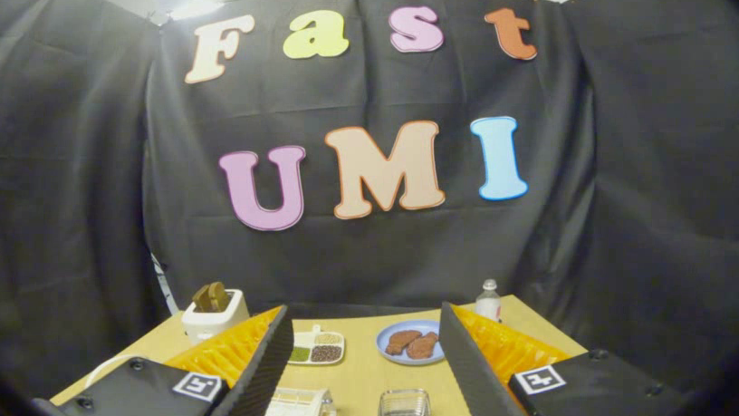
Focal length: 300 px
dist the spot at [204, 189] to the desk located at [362, 391] (inches)? Format: JSON
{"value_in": 33.8}
the depth at the spot at [191, 68] (inches)? Format: JSON
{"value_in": 34.3}
distance from the spot at [309, 329] to the spot at [178, 19] (inches)? Format: JSON
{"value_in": 59.7}
Compare the desk located at [362, 391] with the spot at [229, 58]: which one is closer to the camera? Format: JSON
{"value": "desk located at [362, 391]"}
which one is more distant the spot at [204, 189] or the spot at [309, 329]
Format: JSON
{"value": "spot at [204, 189]"}
Quick one: depth of the spot at [178, 19] (inches)? Format: JSON
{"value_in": 33.1}
